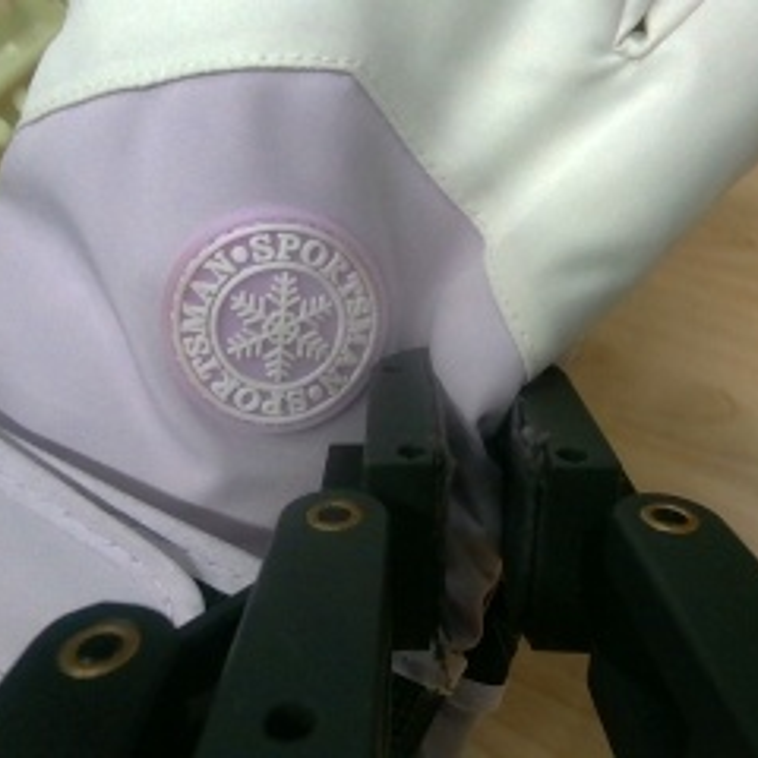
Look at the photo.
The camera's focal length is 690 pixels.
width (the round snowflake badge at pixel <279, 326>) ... 2.8 cm.
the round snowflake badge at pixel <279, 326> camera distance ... 9.3 cm.
